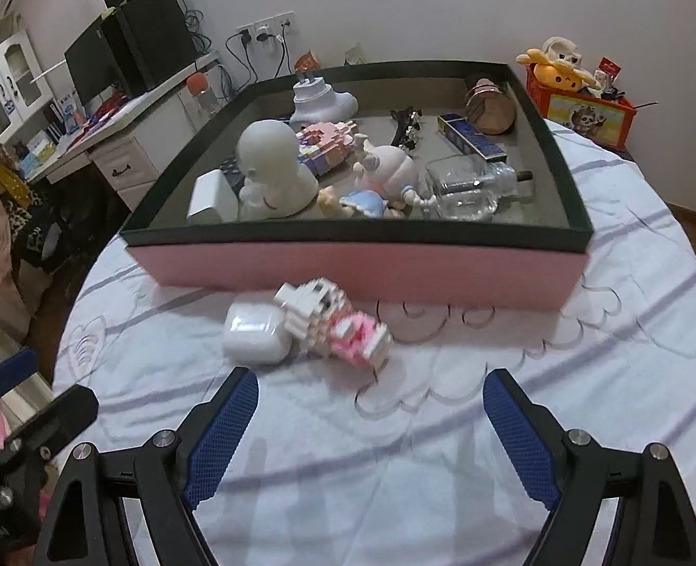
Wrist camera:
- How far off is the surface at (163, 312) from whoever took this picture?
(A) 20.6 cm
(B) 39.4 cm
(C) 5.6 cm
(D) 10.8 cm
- (A)
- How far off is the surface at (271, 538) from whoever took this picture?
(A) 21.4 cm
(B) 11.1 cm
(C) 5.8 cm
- (B)
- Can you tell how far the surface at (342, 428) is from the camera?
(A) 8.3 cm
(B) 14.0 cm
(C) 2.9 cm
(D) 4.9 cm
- (B)
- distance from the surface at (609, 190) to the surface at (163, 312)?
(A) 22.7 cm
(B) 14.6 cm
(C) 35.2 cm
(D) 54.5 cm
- (C)
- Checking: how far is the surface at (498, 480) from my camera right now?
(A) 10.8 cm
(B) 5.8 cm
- (A)
